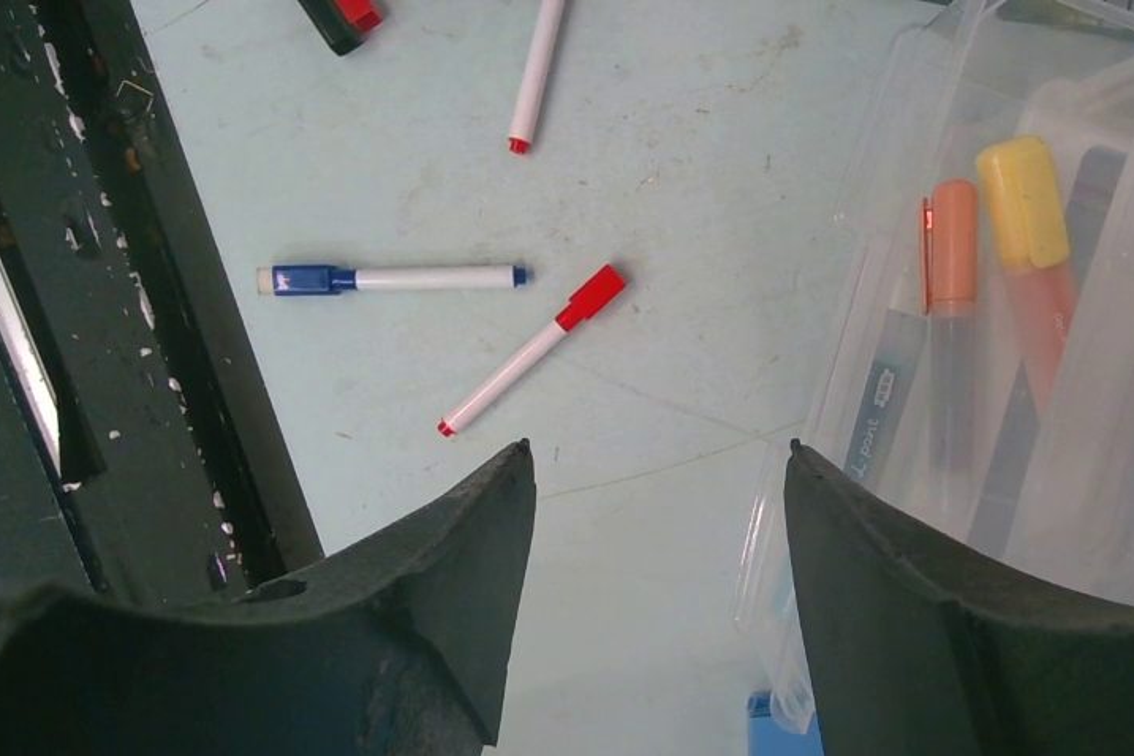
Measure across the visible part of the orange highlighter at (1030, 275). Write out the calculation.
Real size ≈ 2.2 cm
Edge pixels: (1006, 281), (1070, 266)
Apparent size = √((1070 - 1006)² + (281 - 266)²) = 66 px
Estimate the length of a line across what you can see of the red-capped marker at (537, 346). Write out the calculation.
Real size ≈ 10.5 cm
Edge pixels: (442, 434), (617, 274)
Apparent size = √((617 - 442)² + (434 - 274)²) = 237 px
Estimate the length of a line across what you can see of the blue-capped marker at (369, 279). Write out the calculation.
Real size ≈ 11.2 cm
Edge pixels: (258, 279), (529, 279)
Apparent size = 529 - 258 = 271 px
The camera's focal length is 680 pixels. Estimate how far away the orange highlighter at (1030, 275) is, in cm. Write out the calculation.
Distance from the camera = focal length · real size / apparent size = 680 · 2.2 / 66 = 22.7 cm
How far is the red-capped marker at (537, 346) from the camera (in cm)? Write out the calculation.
Distance from the camera = focal length · real size / apparent size = 680 · 10.5 / 237 = 30.1 cm
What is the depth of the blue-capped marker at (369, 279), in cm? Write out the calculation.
Distance from the camera = focal length · real size / apparent size = 680 · 11.2 / 271 = 28.1 cm
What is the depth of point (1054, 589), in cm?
7.6
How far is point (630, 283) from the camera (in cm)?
31.1
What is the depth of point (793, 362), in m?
0.324
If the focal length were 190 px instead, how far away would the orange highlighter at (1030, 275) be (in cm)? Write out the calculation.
Distance from the camera = focal length · real size / apparent size = 190 · 2.2 / 66 = 6.3 cm
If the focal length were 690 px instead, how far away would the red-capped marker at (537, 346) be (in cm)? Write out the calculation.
Distance from the camera = focal length · real size / apparent size = 690 · 10.5 / 237 = 30.6 cm
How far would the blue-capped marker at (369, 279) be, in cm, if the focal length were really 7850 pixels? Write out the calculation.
Distance from the camera = focal length · real size / apparent size = 7850 · 11.2 / 271 = 324.4 cm
